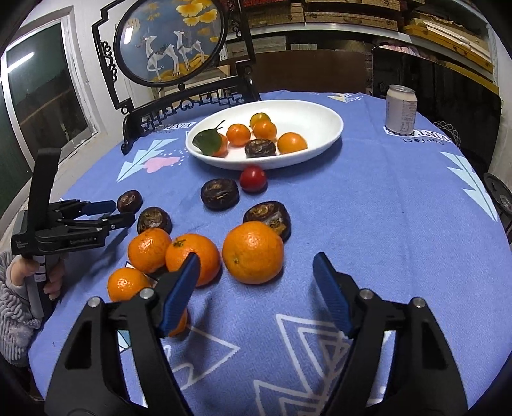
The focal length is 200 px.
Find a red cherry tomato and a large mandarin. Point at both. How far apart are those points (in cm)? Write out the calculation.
Red cherry tomato: pixel (253, 179), depth ≈ 21.0 cm
Large mandarin: pixel (253, 253), depth ≈ 12.7 cm
Gap in the image plane ≈ 5.8 cm
Depth gap = 21.0 - 12.7 = 8.3 cm
Total distance = sqrt(gap in the image plane^2 + depth gap^2) = sqrt(5.8^2 + 8.3^2) = 10.1 cm
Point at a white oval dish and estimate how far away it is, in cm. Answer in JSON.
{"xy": [320, 112], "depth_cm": 32.2}
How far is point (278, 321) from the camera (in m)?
0.12
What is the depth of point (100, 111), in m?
0.92
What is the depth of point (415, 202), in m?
0.17
